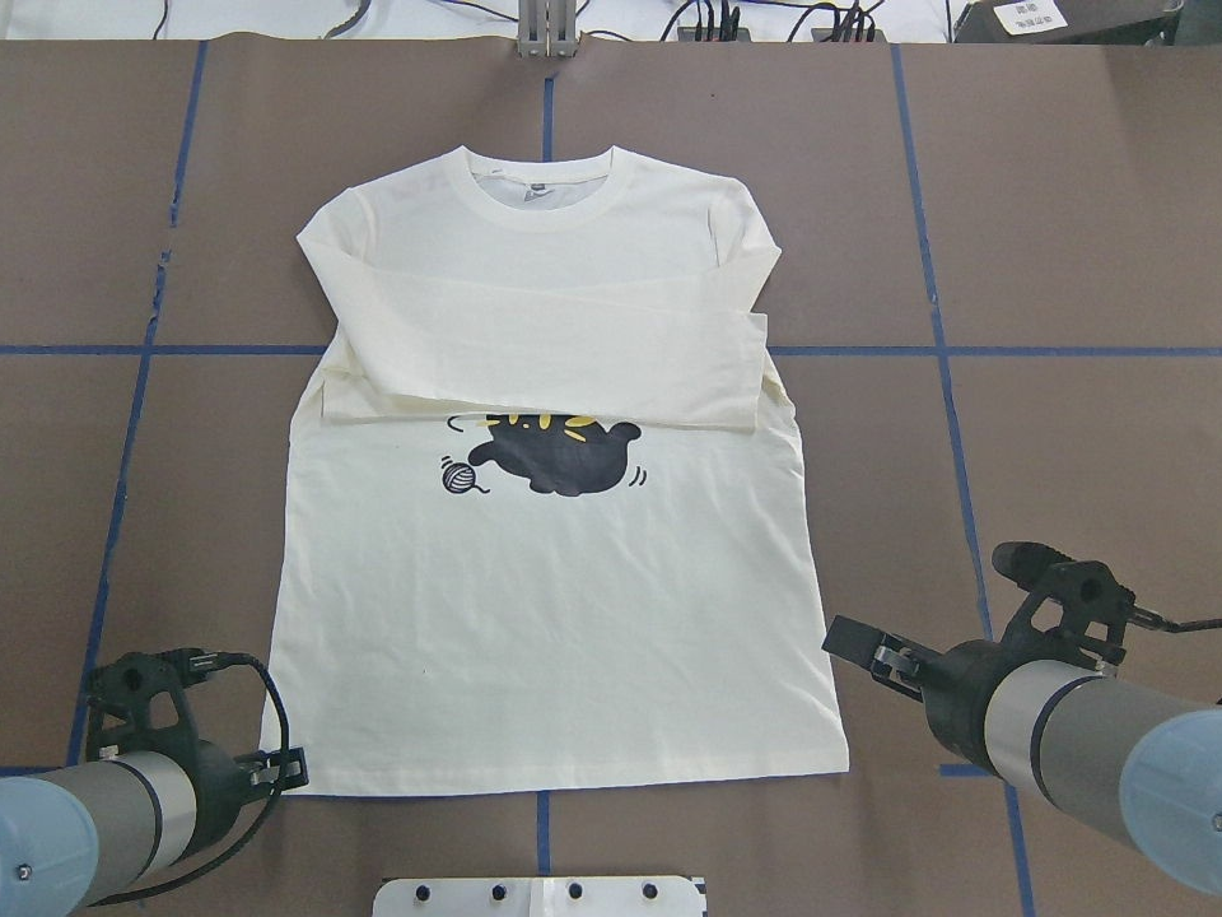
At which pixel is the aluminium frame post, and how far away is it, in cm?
(547, 28), 99.1 cm
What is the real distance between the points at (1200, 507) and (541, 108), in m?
0.788
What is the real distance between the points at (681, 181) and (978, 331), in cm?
34.6
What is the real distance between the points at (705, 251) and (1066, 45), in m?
0.528
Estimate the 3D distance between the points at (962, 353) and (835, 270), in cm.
15.3
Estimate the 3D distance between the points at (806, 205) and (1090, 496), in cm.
41.0
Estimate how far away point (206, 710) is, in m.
0.769
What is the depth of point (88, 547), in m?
0.821
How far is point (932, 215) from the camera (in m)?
0.966
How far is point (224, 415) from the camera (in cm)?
86.6
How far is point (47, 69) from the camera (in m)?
1.024
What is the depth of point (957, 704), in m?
0.519
